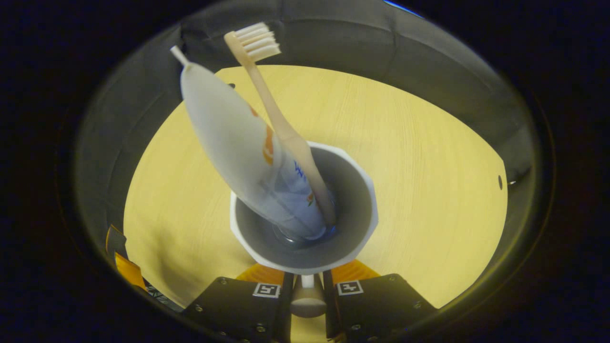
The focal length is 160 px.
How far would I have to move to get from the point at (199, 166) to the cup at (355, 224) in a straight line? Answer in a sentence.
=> I get 251 mm.
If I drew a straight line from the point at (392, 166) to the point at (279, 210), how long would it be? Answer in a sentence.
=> It comes to 198 mm.
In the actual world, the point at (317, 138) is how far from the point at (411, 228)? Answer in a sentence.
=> That's roughly 208 mm.
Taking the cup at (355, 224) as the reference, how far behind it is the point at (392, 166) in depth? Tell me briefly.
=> 119 mm, approximately.
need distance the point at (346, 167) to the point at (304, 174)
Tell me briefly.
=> About 27 mm apart.
